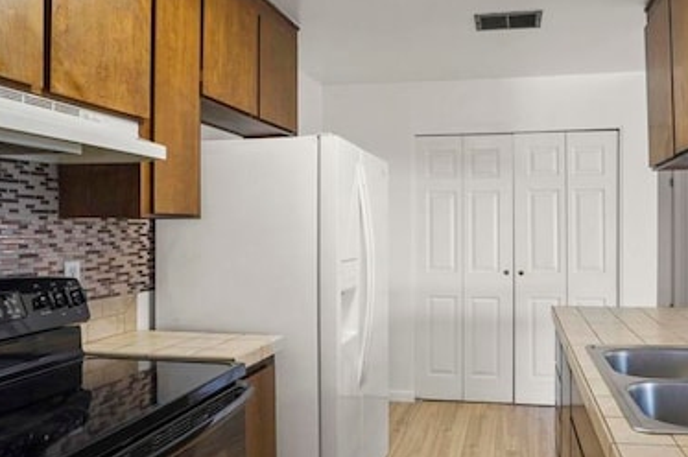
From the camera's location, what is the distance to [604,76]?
363 centimetres

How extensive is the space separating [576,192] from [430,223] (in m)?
1.09

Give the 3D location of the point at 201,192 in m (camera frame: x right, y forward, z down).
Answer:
(-0.55, 2.28, -0.14)

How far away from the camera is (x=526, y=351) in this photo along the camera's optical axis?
3832mm

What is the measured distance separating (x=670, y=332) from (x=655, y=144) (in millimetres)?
911

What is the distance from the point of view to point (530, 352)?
382 cm

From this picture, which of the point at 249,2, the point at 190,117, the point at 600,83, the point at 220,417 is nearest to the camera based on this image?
the point at 220,417

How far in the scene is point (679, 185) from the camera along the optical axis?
13.0 feet

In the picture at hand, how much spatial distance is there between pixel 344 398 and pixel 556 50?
242 centimetres

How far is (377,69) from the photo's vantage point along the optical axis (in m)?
3.76

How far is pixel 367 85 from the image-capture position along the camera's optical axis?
4160 mm

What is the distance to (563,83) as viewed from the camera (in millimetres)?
3722

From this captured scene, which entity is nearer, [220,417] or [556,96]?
[220,417]

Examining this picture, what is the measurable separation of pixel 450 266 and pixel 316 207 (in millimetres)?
2080

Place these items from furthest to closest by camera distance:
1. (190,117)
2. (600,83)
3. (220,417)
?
1. (600,83)
2. (190,117)
3. (220,417)

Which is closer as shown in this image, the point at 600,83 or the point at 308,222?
the point at 308,222

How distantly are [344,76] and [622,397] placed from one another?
10.6ft

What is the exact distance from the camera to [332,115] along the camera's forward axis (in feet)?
13.9

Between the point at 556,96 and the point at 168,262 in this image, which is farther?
the point at 556,96

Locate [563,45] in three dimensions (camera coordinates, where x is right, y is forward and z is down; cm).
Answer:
(132, 309, -109)

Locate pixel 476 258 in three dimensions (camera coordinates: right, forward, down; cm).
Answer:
(101, 394, 23)

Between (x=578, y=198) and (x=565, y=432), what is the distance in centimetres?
219

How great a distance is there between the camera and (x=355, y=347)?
2.36 meters
